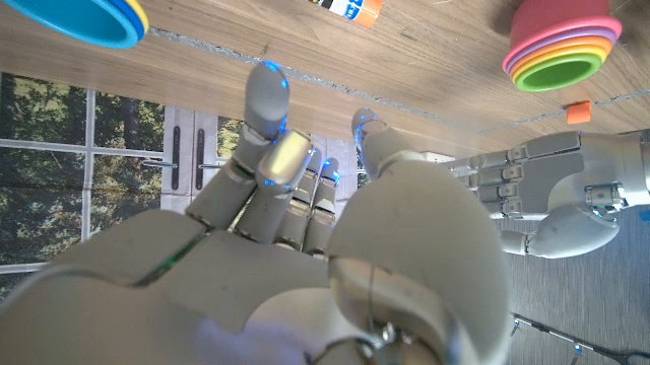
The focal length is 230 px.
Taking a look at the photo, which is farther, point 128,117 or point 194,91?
point 128,117

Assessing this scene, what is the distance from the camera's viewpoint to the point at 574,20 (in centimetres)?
16.1

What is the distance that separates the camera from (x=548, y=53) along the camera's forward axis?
0.173m

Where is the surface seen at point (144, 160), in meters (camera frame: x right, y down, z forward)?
(-0.372, -0.056, 0.459)

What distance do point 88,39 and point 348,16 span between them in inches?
8.27

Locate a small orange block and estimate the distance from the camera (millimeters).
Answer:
[579,107], 356 millimeters

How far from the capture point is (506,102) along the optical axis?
1.235 feet

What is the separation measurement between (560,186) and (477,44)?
167mm

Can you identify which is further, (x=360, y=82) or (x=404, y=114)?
(x=404, y=114)

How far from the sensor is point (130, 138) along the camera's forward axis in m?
0.451

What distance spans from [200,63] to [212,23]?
9.2 centimetres

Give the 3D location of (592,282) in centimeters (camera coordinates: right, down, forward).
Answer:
(144.9, 46.7, 125.0)

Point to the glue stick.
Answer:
[349, 8]

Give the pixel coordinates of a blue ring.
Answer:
[70,20]

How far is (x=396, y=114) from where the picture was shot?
0.443 meters

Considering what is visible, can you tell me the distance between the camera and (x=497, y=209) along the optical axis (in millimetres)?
293

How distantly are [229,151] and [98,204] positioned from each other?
25.1 centimetres

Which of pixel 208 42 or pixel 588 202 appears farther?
pixel 208 42

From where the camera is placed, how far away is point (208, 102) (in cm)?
44.9

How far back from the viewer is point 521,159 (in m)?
0.276
